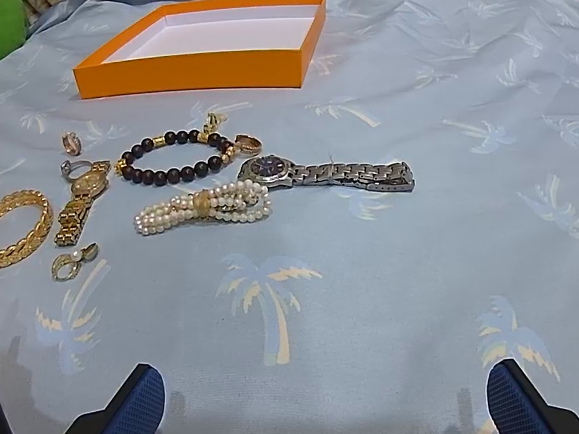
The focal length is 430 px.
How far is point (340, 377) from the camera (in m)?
0.145
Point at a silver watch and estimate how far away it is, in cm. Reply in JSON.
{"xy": [272, 170], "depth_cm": 22.2}
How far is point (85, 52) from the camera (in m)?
0.409
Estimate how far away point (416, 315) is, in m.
0.164
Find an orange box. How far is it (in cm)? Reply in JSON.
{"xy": [246, 40], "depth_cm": 39.6}
